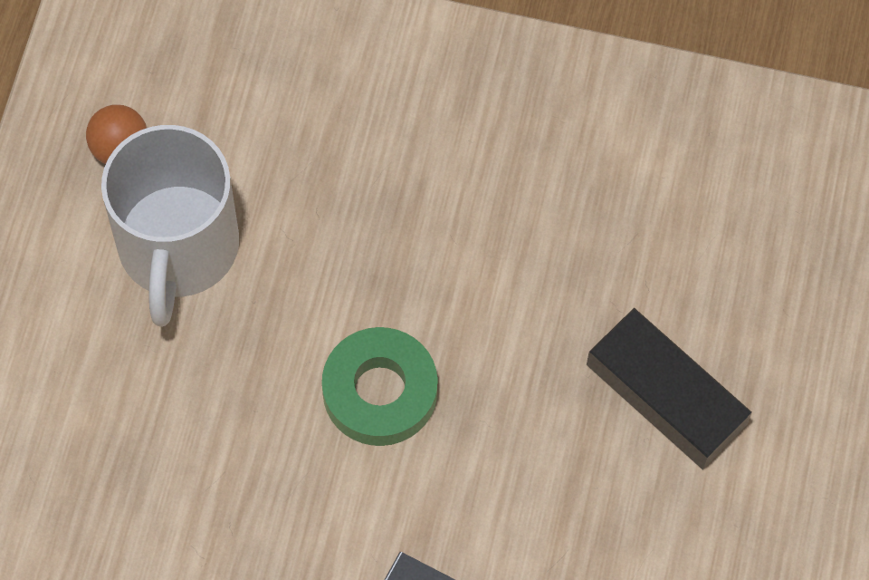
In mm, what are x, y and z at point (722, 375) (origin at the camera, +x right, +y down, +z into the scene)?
(182, 54, 1546)

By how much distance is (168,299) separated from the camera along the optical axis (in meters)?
1.53

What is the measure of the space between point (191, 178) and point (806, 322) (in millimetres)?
404

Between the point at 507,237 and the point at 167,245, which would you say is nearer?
the point at 167,245

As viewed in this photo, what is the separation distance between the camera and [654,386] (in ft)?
4.97

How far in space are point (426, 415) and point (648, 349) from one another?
0.14m

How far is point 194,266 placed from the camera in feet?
5.00

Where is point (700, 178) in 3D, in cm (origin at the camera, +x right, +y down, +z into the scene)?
(17.3, -7.2, 159.8)

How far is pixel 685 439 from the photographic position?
59.23 inches

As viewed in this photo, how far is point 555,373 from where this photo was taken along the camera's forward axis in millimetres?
1546

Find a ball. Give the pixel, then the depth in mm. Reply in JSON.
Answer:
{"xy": [111, 130], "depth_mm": 1563}

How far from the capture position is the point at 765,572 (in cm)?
149.8

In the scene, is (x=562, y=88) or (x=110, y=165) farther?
(x=562, y=88)

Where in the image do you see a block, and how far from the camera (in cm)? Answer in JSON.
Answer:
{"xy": [668, 388], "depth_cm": 151.5}

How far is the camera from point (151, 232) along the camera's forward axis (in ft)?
5.17

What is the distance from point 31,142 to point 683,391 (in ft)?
1.49

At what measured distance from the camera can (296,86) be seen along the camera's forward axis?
162.0 centimetres

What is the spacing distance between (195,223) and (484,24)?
0.783ft
